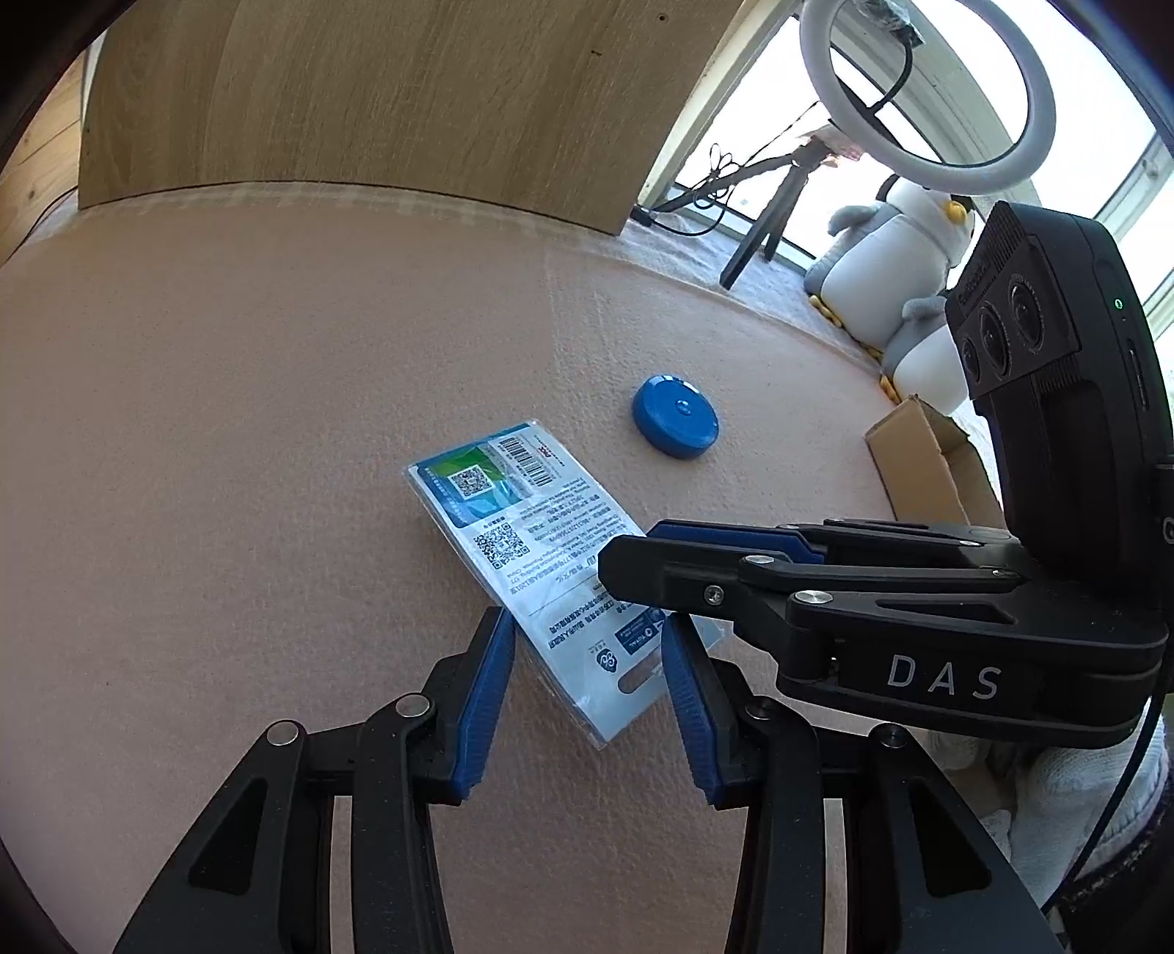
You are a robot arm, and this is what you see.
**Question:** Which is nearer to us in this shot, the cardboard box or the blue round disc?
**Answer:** blue round disc

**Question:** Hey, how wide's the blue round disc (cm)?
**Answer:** 4.7

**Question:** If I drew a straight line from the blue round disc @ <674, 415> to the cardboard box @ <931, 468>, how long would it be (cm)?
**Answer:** 23.4

